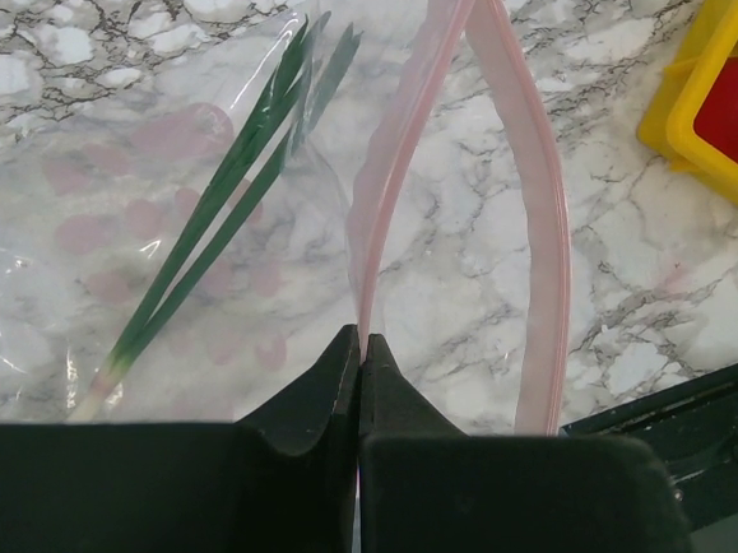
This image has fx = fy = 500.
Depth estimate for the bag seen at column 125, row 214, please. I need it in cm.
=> 32.8 cm.
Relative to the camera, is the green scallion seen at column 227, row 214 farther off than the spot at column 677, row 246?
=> No.
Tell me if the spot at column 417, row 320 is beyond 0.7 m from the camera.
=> No.
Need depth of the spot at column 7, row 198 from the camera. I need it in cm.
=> 31.5 cm.
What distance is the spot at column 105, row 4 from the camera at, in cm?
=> 30.7 cm.
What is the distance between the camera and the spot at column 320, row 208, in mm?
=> 350 mm.
